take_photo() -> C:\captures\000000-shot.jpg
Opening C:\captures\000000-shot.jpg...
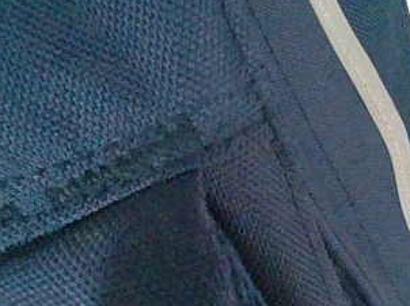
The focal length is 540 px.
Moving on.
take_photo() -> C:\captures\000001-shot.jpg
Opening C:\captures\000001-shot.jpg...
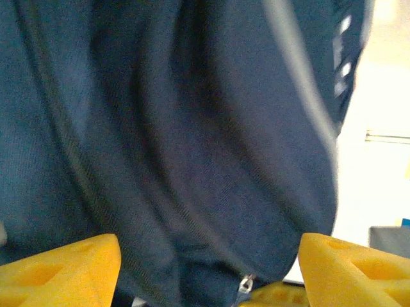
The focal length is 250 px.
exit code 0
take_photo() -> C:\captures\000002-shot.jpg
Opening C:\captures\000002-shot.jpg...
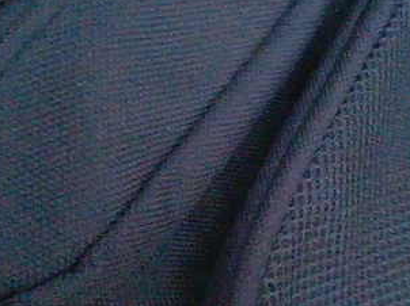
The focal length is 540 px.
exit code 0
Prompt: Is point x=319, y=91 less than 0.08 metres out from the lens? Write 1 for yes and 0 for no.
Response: 0

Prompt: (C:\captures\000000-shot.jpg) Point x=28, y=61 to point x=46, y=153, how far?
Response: Measured in 3D, the distance from point x=28, y=61 to point x=46, y=153 is 0.011 metres.

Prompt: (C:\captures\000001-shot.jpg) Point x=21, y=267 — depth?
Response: From the look of it, point x=21, y=267 is 0.068 metres from the camera.

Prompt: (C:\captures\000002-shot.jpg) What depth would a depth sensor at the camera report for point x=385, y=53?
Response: In camera coordinates, point x=385, y=53 has a depth of 0.108 metres.

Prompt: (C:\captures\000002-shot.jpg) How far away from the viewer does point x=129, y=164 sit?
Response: Along the camera's viewing axis, point x=129, y=164 is 0.103 metres out.

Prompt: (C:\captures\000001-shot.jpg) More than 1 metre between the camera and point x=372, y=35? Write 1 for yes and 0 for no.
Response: 0

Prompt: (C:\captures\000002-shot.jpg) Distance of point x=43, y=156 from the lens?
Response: From where the picture was taken, point x=43, y=156 is about 0.099 metres away.

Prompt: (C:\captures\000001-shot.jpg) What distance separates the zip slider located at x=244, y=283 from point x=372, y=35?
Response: A string stretched from the zip slider located at x=244, y=283 to point x=372, y=35 would measure 0.519 metres.

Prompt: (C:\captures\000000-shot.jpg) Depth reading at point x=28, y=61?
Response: Seen from the camera, point x=28, y=61 lies at a depth of 0.067 metres.

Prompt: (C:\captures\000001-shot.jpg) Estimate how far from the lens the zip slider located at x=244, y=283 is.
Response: The estimated depth of the zip slider located at x=244, y=283 from the camera is 0.176 metres.

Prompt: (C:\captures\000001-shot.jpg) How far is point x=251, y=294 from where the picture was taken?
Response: Seen from the camera, point x=251, y=294 lies at a depth of 0.185 metres.

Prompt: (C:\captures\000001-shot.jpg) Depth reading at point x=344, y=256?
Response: From where the picture was taken, point x=344, y=256 is about 0.071 metres away.

